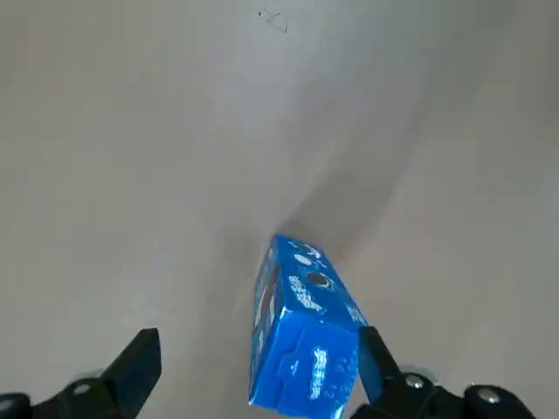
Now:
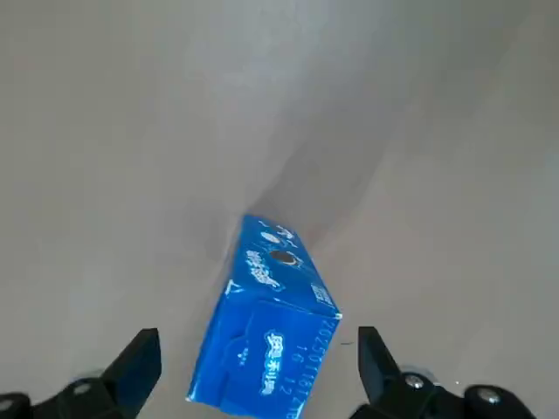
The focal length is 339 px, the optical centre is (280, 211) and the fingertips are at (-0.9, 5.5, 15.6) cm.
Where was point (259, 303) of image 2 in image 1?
[307, 325]
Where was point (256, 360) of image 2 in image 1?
[304, 371]
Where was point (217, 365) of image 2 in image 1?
[273, 375]
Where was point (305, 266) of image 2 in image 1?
[337, 287]
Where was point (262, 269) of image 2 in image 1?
[305, 294]
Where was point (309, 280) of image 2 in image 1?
[343, 301]
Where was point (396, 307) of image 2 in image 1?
[413, 314]
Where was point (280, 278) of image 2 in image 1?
[321, 302]
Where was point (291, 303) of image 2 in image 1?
[332, 324]
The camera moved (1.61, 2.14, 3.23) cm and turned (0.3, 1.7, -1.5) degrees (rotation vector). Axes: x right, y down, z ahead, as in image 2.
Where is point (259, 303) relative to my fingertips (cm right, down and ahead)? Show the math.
In image 1: (307, 325)
Lens distortion: small
Without the rotation = (307, 325) rotated by (-0.3, -1.7, 1.5) degrees = (294, 327)
Shift in x = 294 − 259 = 35 px
Pixels from centre = 294 − 280 = 14 px
Depth = (focal length × move right − pixels from centre × move ahead) ÷ shift = (339 × 1.61 − 14 × 3.23) ÷ 35 = (545.79 − 45.22) ÷ 35 = 500.57 ÷ 35 = 14.3 cm
Right of the camera = (x − centre x) × depth ÷ focal length = (259 − 280) × 14.3 ÷ 339 = -0.9 cm
Down from the camera = (y − centre y) × depth ÷ focal length = (303 − 211) × 14.3 ÷ 339 = 3.9 cm
Offset = (right, down, depth) − fingertips = (-0.9, 3.9, 14.3) − (-0.9, 5.5, 15.6) = (0.0, -1.6, -1.3) cm
Between the fingers? maybe
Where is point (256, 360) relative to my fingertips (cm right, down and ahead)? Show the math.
In image 1: (304, 371)
Lens distortion: small
Without the rotation = (304, 371) rotated by (-0.3, -1.7, 1.5) degrees = (290, 373)
Shift in x = 290 − 256 = 34 px
Pixels from centre = 290 − 280 = 10 px
Depth = (focal length × move right − pixels from centre × move ahead) ÷ shift = (339 × 1.61 − 10 × 3.23) ÷ 34 = (545.79 − 32.3) ÷ 34 = 513.49 ÷ 34 = 15.1 cm
Right of the camera = (x − centre x) × depth ÷ focal length = (256 − 280) × 15.1 ÷ 339 = -1.1 cm
Down from the camera = (y − centre y) × depth ÷ focal length = (360 − 211) × 15.1 ÷ 339 = 6.6 cm
Offset = (right, down, depth) − fingertips = (-1.1, 6.6, 15.1) − (-0.9, 5.5, 15.6) = (-0.2, 1.1, -0.5) cm
Between the fingers? maybe
